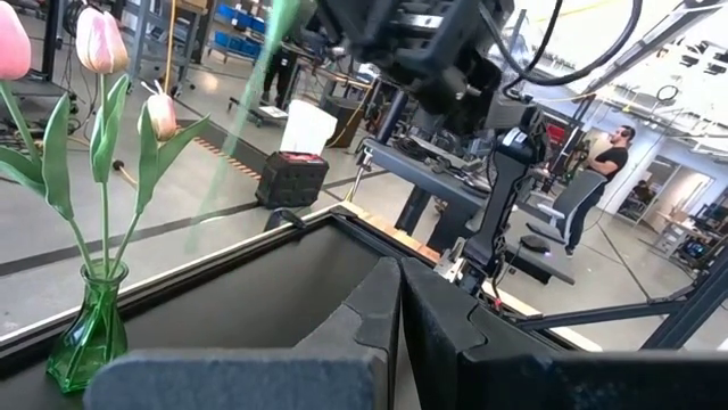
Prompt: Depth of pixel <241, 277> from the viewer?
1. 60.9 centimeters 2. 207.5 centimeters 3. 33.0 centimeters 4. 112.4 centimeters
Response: 1

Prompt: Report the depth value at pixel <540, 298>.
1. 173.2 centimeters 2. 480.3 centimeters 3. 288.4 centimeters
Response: 3

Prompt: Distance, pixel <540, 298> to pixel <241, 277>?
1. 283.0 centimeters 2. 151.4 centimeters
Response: 1

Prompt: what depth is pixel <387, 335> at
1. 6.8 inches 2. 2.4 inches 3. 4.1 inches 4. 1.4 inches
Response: 2

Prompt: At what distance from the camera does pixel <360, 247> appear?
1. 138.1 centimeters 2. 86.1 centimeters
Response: 2

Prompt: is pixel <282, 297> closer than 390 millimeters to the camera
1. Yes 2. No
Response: 2

